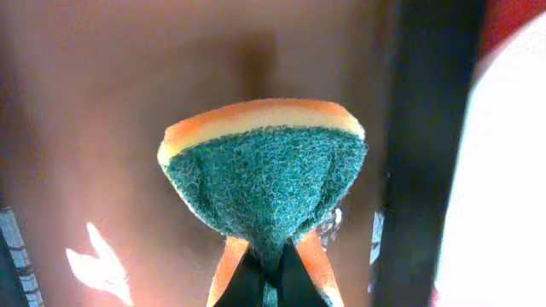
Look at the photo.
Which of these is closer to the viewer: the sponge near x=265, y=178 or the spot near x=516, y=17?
The sponge.
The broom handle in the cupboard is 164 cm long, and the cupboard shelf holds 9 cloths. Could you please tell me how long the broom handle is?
The broom handle is 164 cm long.
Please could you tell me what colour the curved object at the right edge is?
White
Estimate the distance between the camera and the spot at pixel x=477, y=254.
Around 6.0 in.
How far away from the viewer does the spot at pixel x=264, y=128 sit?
Around 2.6 in.
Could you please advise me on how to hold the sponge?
Pinch it firmly around the middle, as it is soft and will squash without harm.
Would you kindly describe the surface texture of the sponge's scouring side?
Rough and speckled
